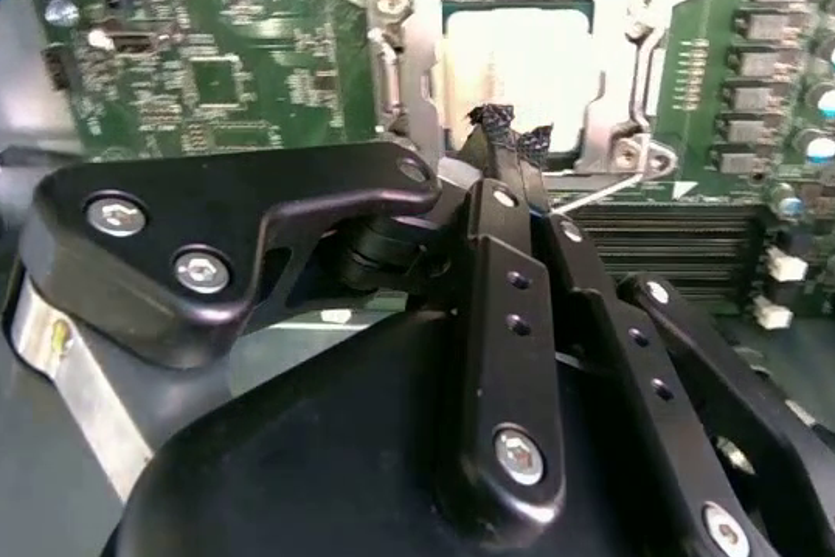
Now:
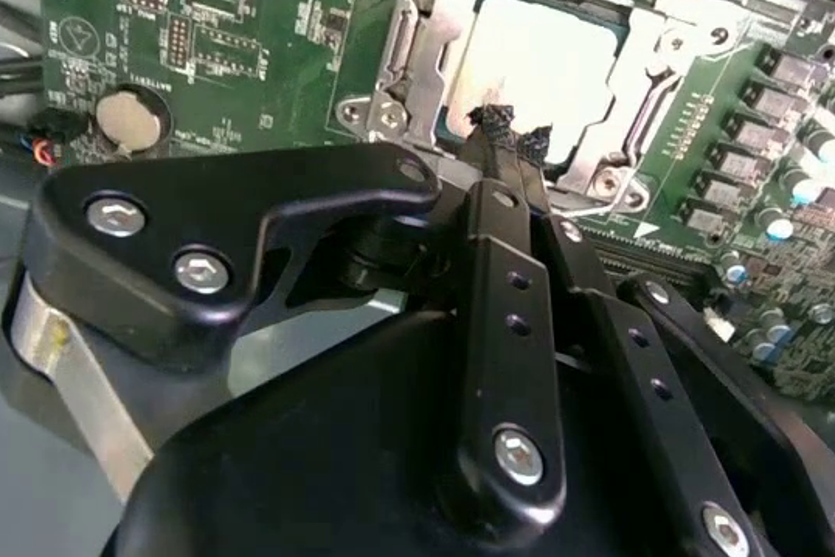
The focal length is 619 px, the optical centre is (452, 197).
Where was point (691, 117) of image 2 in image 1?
[689, 65]
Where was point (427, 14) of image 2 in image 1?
[402, 50]
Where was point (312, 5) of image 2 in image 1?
[300, 74]
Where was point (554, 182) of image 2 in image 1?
[571, 168]
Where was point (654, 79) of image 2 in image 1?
[637, 42]
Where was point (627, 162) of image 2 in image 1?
[639, 128]
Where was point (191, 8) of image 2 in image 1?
[201, 110]
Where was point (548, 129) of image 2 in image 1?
[548, 128]
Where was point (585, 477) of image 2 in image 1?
on the gripper
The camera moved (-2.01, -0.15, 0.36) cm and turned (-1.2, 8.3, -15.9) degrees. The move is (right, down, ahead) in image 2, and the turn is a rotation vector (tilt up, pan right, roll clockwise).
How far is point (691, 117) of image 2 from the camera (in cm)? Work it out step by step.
In image 1: (689, 65)
Lens distortion: small
Without the rotation = (689, 65) rotated by (1.2, -8.3, 15.9) degrees = (620, 113)
Shift in x = 620 - 691 = -71 px
Pixels from centre = 620 - 452 = 168 px
Depth = (focal length * move right - pixels from centre * move ahead) / shift = (619 * (-2.01) - 168 * 0.36) / (-71) = (-1244.19 - 60.48) / (-71) = -1304.67 / (-71) = 18.4 cm
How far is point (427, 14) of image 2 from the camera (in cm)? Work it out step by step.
In image 1: (402, 50)
Lens distortion: small
Without the rotation = (402, 50) rotated by (1.2, -8.3, 15.9) degrees = (356, 13)
Shift in x = 356 - 427 = -71 px
Pixels from centre = 356 - 452 = -96 px
Depth = (focal length * move right - pixels from centre * move ahead) / shift = (619 * (-2.01) - (-96) * 0.36) / (-71) = (-1244.19 - (-34.56)) / (-71) = -1209.63 / (-71) = 17.0 cm
